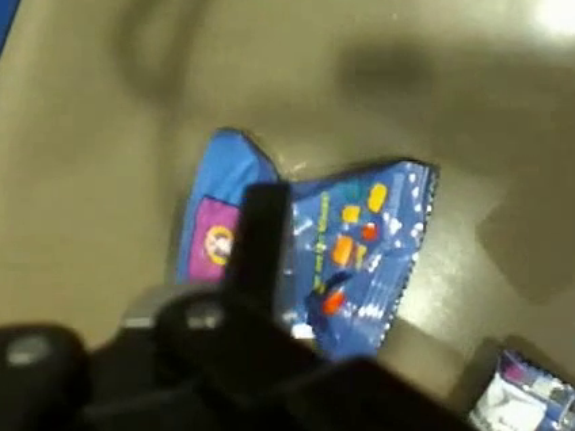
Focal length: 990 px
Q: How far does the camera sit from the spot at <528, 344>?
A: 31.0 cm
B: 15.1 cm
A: A
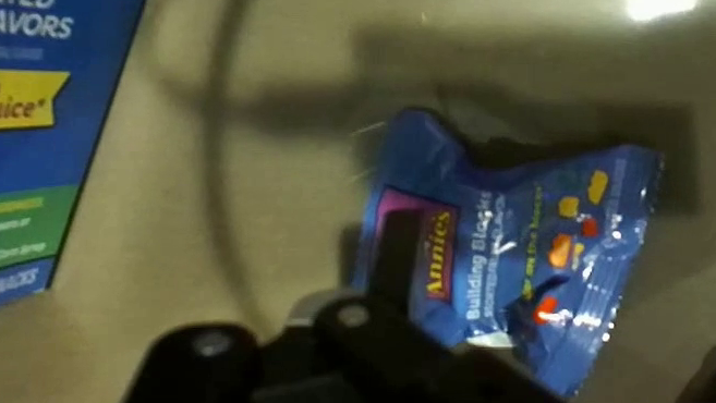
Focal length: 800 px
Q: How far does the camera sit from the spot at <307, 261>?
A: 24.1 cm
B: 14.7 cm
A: A
